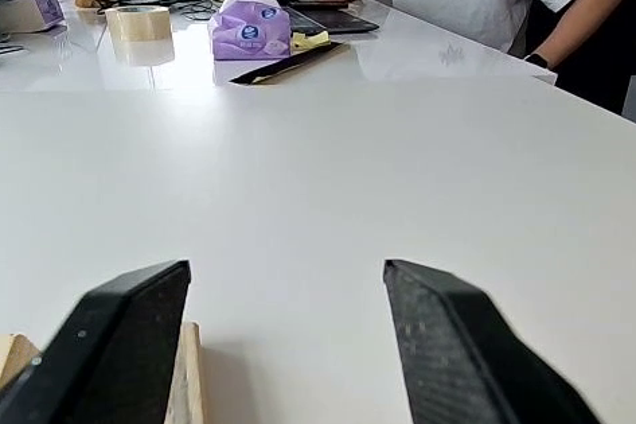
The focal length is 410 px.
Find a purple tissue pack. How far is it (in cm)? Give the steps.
Pixel: (250, 30)
Edge pixels: (209, 28), (291, 28)
Size in the image = 291 - 209 = 82 px
Actual size ≈ 11.6 cm
Distance = focal length · actual size / size in the image = 410 · 11.6 / 82 = 58.0 cm
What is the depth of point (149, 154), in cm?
34.0
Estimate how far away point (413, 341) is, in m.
0.085
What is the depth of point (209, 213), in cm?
26.6
